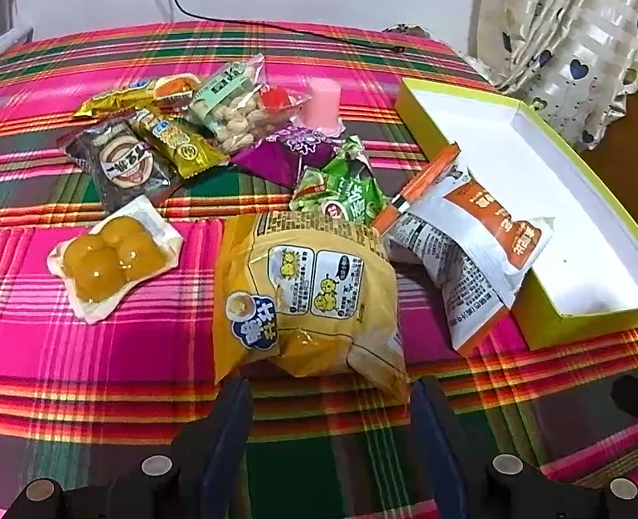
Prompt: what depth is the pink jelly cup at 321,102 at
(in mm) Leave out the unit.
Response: 312

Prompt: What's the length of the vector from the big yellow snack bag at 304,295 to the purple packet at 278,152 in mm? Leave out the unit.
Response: 124

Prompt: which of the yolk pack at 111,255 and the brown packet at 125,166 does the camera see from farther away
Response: brown packet

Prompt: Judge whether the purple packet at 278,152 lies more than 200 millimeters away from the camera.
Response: yes

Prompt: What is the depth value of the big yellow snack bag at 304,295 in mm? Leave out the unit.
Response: 165

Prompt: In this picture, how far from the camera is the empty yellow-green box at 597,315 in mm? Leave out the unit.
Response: 191

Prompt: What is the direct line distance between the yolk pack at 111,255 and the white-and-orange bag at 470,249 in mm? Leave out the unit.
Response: 178

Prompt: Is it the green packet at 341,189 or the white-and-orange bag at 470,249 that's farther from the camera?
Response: green packet

